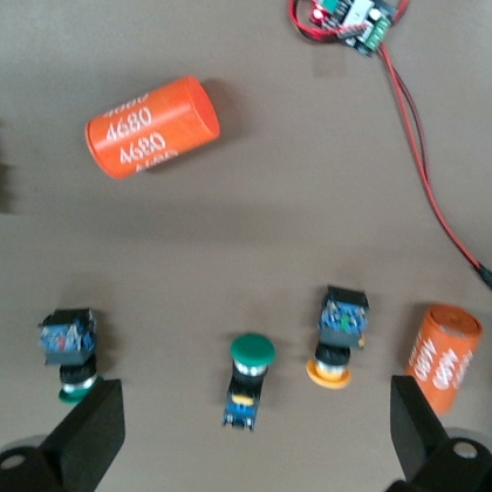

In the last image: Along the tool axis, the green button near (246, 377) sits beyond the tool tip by 211 mm.
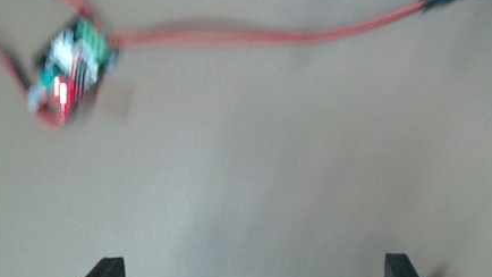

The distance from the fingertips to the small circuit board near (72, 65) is 179 mm.
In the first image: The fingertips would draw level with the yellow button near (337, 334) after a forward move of 198 mm.
